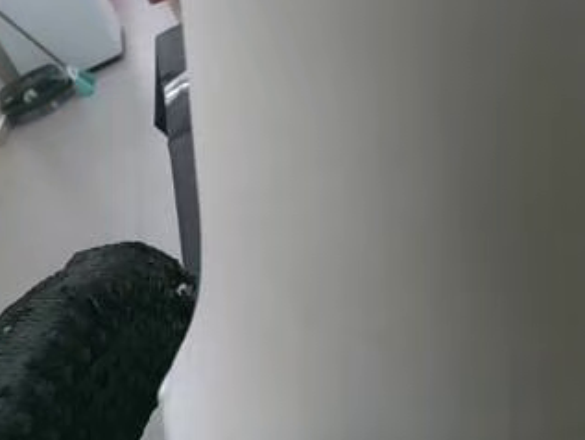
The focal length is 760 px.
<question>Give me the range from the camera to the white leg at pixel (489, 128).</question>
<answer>I'd say 56 millimeters.</answer>
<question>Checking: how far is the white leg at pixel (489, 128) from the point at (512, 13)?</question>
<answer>About 9 millimeters.</answer>
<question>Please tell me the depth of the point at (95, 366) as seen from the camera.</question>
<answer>74 millimeters or so.</answer>
